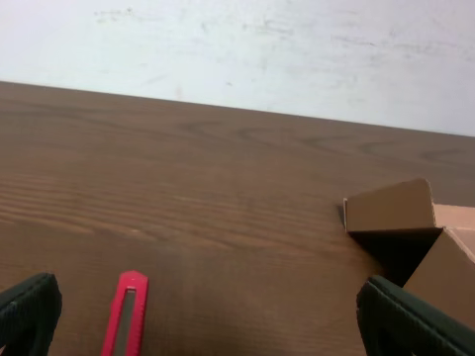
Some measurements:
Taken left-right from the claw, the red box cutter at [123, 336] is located 60 mm left.
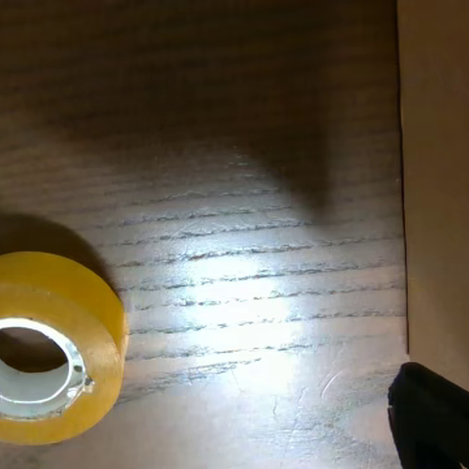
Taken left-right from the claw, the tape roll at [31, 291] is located 38 mm left.
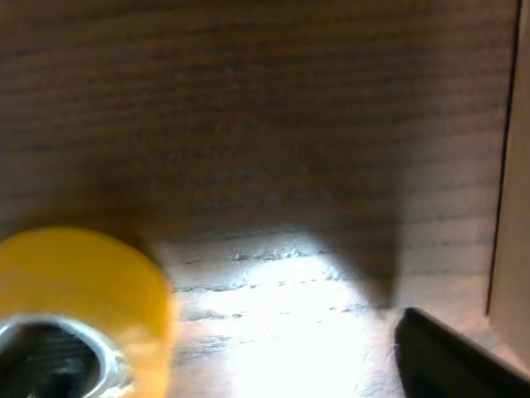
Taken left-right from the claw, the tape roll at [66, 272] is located 35 mm left.
